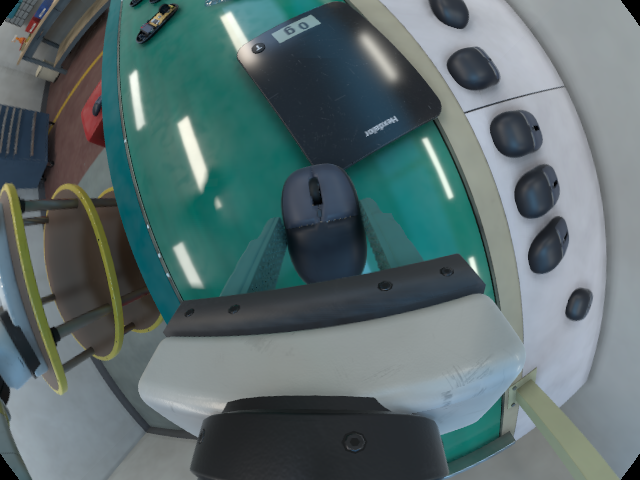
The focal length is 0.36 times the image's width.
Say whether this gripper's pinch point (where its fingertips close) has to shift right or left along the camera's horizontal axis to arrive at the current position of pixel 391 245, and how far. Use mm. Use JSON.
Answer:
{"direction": "right", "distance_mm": 32}

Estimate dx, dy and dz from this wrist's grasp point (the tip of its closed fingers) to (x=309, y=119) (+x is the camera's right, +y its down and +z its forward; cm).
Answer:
(-1.3, -11.2, 3.7)

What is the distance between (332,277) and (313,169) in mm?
85

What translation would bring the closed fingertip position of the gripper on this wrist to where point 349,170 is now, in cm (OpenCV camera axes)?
(3.0, -6.1, 5.8)

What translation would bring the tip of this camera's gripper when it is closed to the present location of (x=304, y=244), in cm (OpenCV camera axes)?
(-1.3, 1.8, -1.7)

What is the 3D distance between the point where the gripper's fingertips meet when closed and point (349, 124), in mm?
115

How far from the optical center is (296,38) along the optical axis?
0.208 m

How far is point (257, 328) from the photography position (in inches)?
2.49

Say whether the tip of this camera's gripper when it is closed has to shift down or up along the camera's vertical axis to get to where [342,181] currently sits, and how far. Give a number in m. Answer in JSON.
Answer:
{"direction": "up", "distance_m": 0.030}

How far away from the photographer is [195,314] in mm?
74

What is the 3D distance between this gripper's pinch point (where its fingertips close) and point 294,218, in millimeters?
25

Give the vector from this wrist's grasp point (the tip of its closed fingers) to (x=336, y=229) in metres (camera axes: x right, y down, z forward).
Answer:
(0.010, 0.007, -0.020)

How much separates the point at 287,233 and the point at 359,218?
0.056 meters

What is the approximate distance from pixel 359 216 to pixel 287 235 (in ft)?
0.186

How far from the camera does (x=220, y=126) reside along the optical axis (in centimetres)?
24.7

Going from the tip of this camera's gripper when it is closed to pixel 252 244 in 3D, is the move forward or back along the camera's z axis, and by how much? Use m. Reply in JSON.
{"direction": "back", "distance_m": 0.040}

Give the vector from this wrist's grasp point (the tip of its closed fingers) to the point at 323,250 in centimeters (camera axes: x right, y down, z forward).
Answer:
(0.1, 2.2, -1.8)

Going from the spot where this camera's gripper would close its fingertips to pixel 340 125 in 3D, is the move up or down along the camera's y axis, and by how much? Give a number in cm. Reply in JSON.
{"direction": "up", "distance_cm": 10.4}

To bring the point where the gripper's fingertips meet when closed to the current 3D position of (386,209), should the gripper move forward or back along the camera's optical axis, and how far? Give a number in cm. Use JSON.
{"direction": "forward", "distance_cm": 6.1}

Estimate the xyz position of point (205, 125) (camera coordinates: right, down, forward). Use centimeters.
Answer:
(-14.7, -14.7, 24.8)
